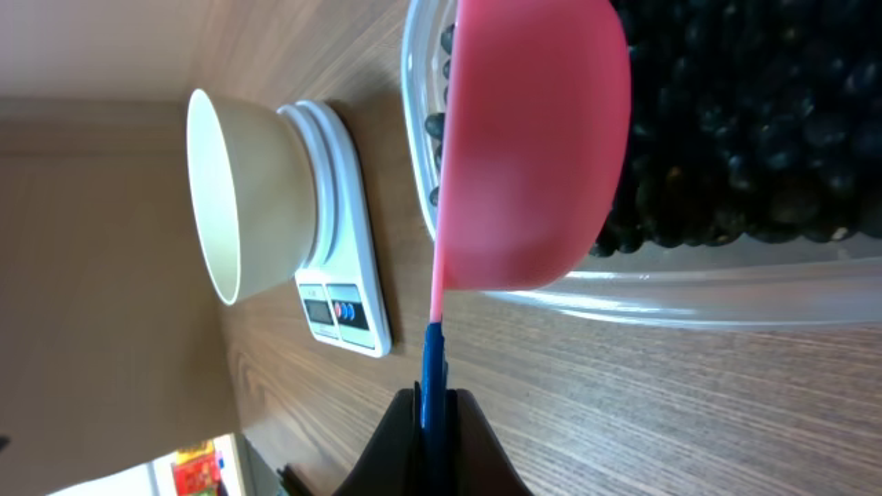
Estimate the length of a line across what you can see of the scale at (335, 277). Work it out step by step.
True size ≈ 21.4 cm
Opposite edges: (304, 100), (349, 348)
Size in the image = √((349 - 304)² + (348 - 100)²) = 252 px
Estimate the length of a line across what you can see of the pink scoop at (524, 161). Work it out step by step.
True size ≈ 3.7 cm
Opposite edges: (442, 155), (621, 169)
Size in the image = √((621 - 442)² + (169 - 155)²) = 180 px
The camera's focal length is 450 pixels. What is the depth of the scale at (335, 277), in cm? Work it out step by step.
Distance from the camera = focal length · true size / size in the image = 450 · 21.4 / 252 = 38.2 cm
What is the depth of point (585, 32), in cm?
8.4
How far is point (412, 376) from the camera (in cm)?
34.6
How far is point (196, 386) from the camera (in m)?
1.010
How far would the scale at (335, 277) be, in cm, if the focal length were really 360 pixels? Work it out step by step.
Distance from the camera = focal length · true size / size in the image = 360 · 21.4 / 252 = 30.6 cm
